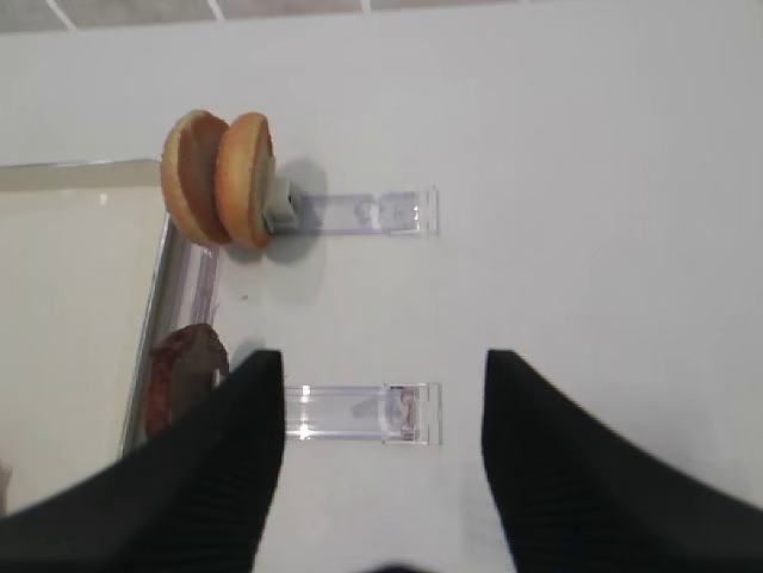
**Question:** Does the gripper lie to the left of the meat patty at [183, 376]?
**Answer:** no

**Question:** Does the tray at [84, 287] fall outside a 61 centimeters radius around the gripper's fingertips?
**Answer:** no

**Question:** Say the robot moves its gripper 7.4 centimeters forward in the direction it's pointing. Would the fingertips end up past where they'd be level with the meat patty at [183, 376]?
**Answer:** no

